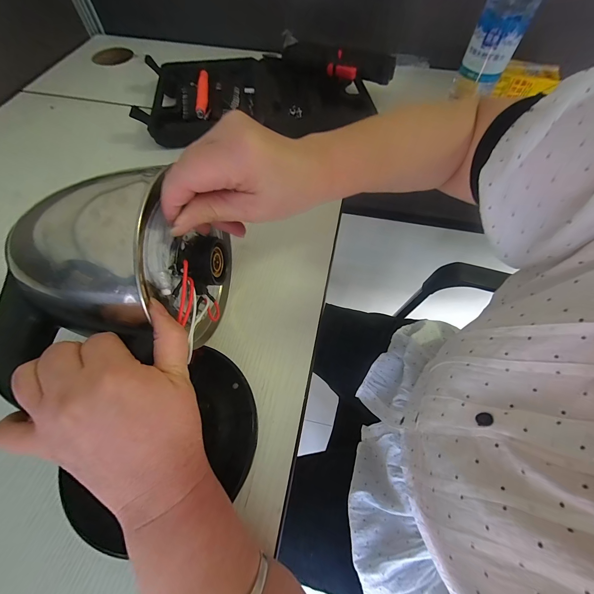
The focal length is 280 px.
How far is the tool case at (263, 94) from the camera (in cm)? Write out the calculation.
Edges: (131, 107), (387, 84)
Actual span ≈ 41.4 cm
Span in the image = √((387 − 131)² + (107 − 84)²) = 257 px
Depth = focal length × actual span ÷ span in the image = 280 × 41.4 ÷ 257 = 45.1 cm
